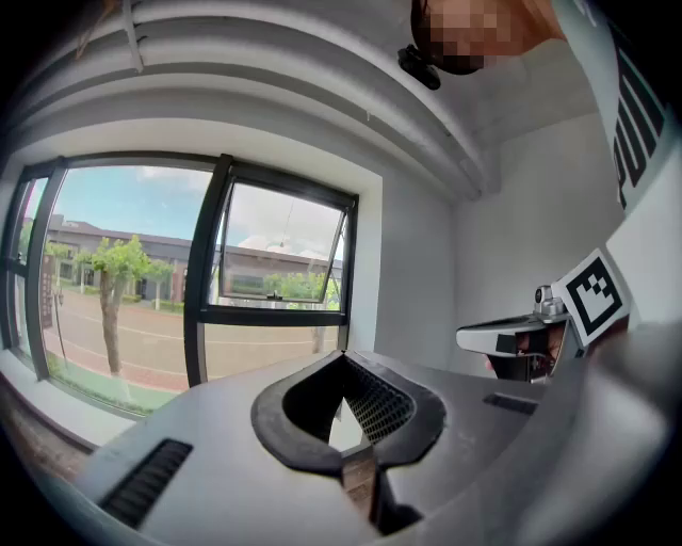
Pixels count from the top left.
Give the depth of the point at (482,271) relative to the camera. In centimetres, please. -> 119.2
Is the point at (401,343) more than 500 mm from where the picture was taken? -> Yes
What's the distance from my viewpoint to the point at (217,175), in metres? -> 0.679
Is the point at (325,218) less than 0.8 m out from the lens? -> No
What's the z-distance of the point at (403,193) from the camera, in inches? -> 40.3
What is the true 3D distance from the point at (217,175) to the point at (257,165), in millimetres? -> 242
